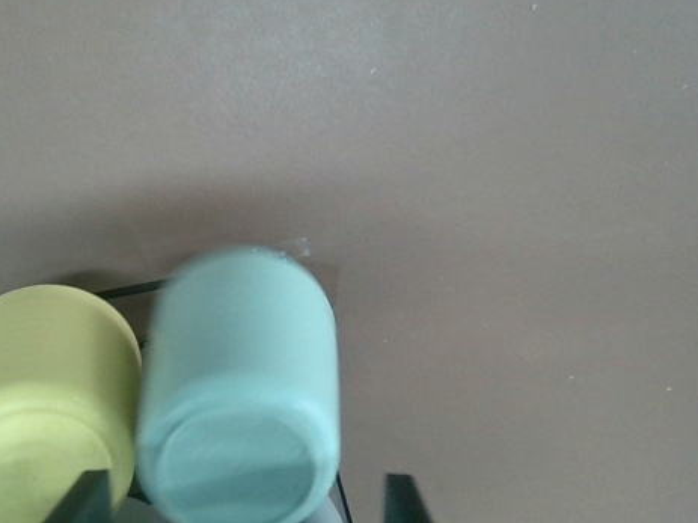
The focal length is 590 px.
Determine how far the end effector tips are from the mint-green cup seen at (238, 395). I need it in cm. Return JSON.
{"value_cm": 3.0}
